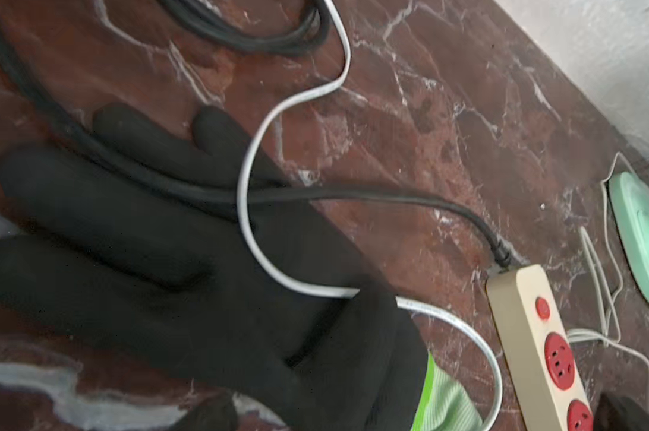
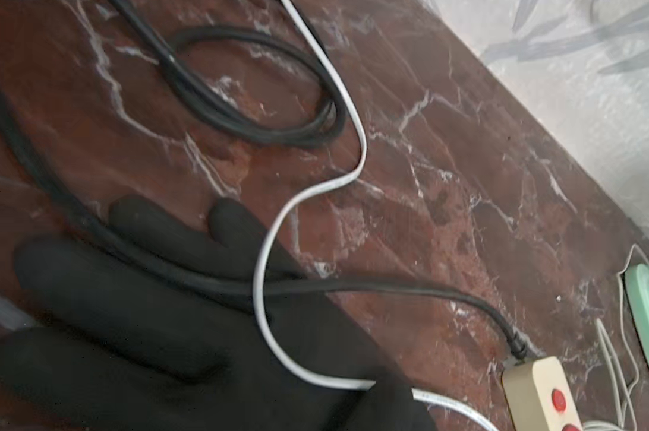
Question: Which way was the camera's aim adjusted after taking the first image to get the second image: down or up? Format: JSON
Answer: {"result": "up"}

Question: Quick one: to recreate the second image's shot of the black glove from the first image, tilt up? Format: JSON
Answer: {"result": "yes"}

